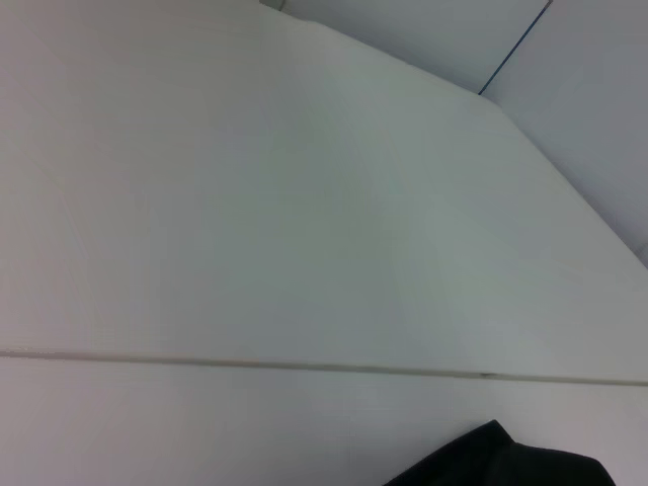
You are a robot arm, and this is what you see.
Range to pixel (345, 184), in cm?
Around 54.1 cm.

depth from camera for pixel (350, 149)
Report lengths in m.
0.600 m, roughly.

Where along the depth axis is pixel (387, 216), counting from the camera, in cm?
Pixel (387, 216) sits about 54.0 cm away.

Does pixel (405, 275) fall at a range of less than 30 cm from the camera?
no

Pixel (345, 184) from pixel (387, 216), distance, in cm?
They're about 4.6 cm apart.

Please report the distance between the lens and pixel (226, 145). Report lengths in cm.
Approximately 48.1 cm.

